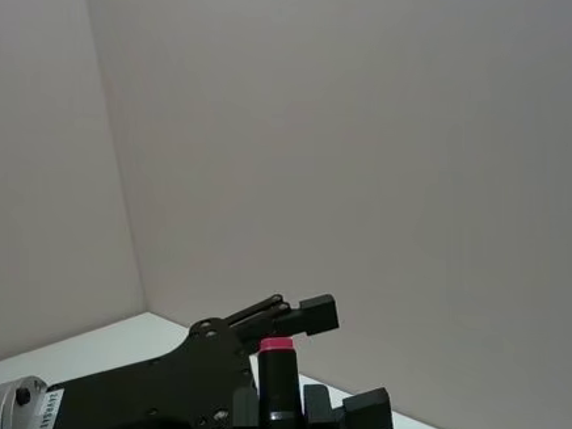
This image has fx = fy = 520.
please estimate depth for point (493,310)
a. 39.7 centimetres
b. 26.1 centimetres
Answer:
a
please estimate depth for the pen at (274,373)
a. 6.6 centimetres
b. 15.6 centimetres
c. 23.8 centimetres
d. 10.2 centimetres
Answer:
b
please estimate depth for point (490,206)
a. 38.2 centimetres
b. 80.5 centimetres
Answer:
a
please estimate depth for point (68,96)
a. 74.7 centimetres
b. 34.8 centimetres
Answer:
a
